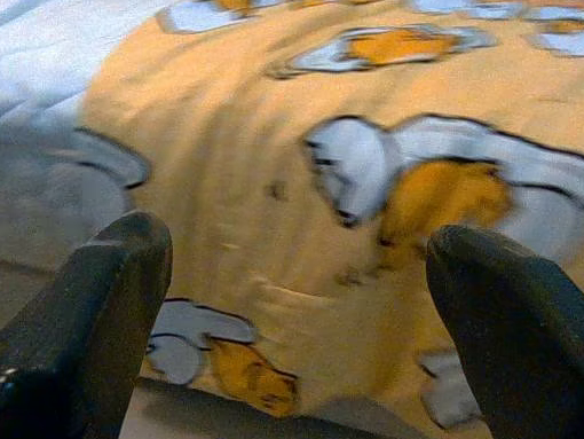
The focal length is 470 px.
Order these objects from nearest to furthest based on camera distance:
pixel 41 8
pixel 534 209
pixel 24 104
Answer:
pixel 534 209 → pixel 24 104 → pixel 41 8

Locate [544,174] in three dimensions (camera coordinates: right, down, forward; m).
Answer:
(0.238, -0.043, 0.450)

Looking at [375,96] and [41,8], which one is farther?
[41,8]

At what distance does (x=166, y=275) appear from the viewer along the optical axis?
10.2 cm

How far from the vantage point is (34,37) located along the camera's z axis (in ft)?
1.972

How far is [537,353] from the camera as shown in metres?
0.071

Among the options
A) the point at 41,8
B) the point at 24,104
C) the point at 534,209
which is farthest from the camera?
the point at 41,8

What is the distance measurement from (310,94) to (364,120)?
0.062 meters

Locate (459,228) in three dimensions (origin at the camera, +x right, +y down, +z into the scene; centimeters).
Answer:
(3.5, 0.2, 10.0)

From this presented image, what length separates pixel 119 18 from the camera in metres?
0.673

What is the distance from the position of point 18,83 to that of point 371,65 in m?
0.426

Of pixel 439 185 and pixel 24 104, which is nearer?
pixel 439 185

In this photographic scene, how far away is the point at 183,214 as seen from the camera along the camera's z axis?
51.7 cm

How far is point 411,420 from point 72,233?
49.7 centimetres

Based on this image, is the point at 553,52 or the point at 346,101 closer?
the point at 346,101

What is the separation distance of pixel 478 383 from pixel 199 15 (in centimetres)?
62.6

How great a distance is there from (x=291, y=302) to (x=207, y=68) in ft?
0.914

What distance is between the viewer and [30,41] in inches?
23.30

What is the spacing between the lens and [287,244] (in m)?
0.502

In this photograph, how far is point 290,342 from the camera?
54.9 cm

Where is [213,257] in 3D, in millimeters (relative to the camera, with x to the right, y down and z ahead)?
(-91, 43, 528)

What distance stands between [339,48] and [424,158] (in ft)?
0.603

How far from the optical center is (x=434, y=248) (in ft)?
0.341
